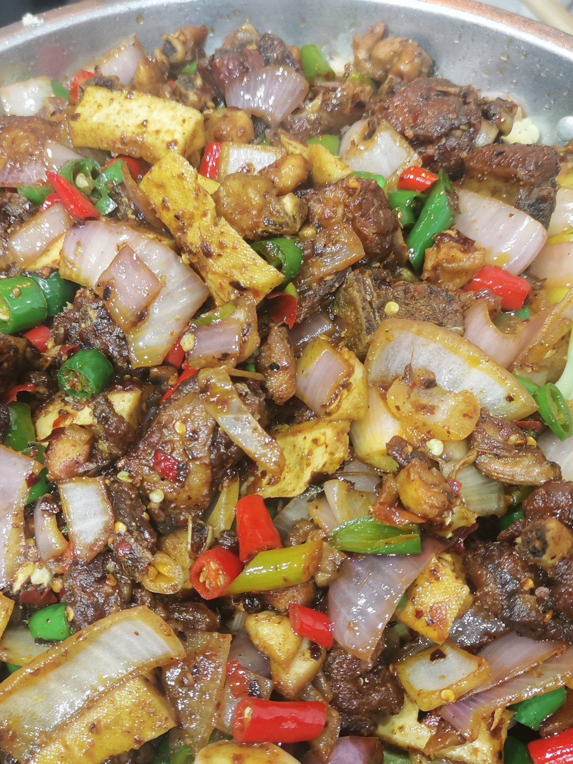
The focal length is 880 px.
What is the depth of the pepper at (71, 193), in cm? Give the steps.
Opposite edges: (46, 171), (93, 218)
True size ~ 2.4 cm
Size in pixels = sqrt((93 - 46)**2 + (218 - 171)**2) = 66 px
Depth = focal length * true size / size in pixels = 880 * 2.4 / 66 = 32.0 cm
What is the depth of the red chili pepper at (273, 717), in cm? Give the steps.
Opposite edges: (232, 719), (325, 721)
True size ~ 2.6 cm
Size in pixels = sqrt((325 - 232)**2 + (721 - 719)**2) = 93 px
Depth = focal length * true size / size in pixels = 880 * 2.6 / 93 = 24.6 cm
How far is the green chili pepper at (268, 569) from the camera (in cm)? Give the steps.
Opposite edges: (226, 589), (316, 569)
True size ~ 2.5 cm
Size in pixels = sqrt((316 - 226)**2 + (589 - 569)**2) = 92 px
Depth = focal length * true size / size in pixels = 880 * 2.5 / 92 = 23.9 cm
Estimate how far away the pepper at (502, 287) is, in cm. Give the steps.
Opposite edges: (471, 278), (523, 303)
True size ~ 1.9 cm
Size in pixels = sqrt((523 - 471)**2 + (303 - 278)**2) = 58 px
Depth = focal length * true size / size in pixels = 880 * 1.9 / 58 = 28.8 cm
